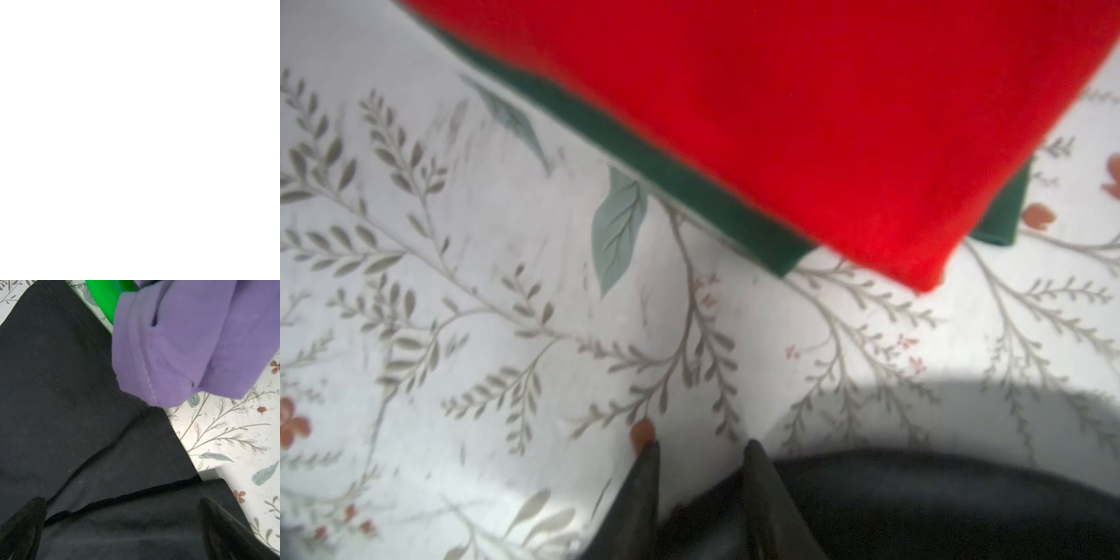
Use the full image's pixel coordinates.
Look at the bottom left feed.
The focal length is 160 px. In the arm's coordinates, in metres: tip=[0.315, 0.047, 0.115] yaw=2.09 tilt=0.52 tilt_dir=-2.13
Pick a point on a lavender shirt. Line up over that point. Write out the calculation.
Lavender shirt: pixel (209, 333)
Going straight down, the gripper lands at: (142, 458)
Offset right in the picture ~ 0.044 m
Offset up in the picture ~ 0.085 m
Picture right, in the arm's axes = (cos(yaw), sin(yaw)) = (cos(2.09), sin(2.09)) = (-0.496, 0.868)
Picture up, in the arm's axes = (-sin(yaw), cos(yaw)) = (-0.868, -0.496)
Move = offset right * picture right + offset up * picture up = 0.044 * (-0.496, 0.868) + 0.085 * (-0.868, -0.496) = (-0.096, -0.004) m
Target = tip + move = (0.315, 0.047) + (-0.096, -0.004) = (0.219, 0.043) m
Length of the move = sqrt((-0.096)**2 + (-0.004)**2) = 0.096 m
Lined up before moving (within 0.02 m)? 0.096 >= 0.02, so no
